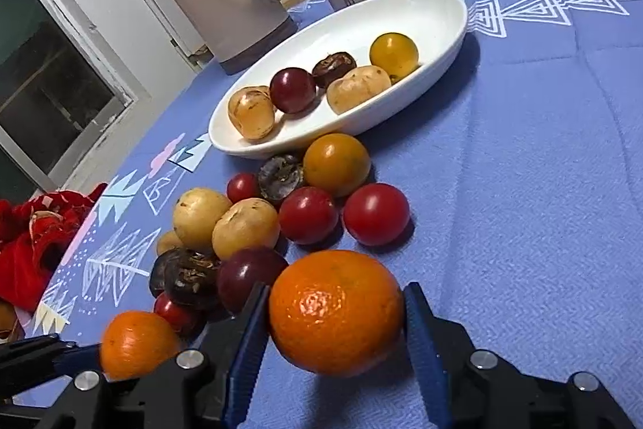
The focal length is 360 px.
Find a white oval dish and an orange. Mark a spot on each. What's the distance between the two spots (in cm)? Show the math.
White oval dish: at (432, 18), depth ≈ 29.4 cm
Orange: at (335, 302), depth ≈ 10.2 cm
Gap across the image ≈ 22.4 cm
Depth gap = 29.4 − 10.2 = 19.2 cm
Straight-line distance = √(gap across the image² + depth gap²) = √(22.4² + 19.2²) = 29.5 cm
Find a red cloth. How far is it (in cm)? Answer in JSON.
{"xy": [34, 232], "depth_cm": 65.0}
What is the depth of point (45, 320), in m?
0.33
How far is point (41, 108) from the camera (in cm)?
112.0
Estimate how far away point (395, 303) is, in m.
0.11
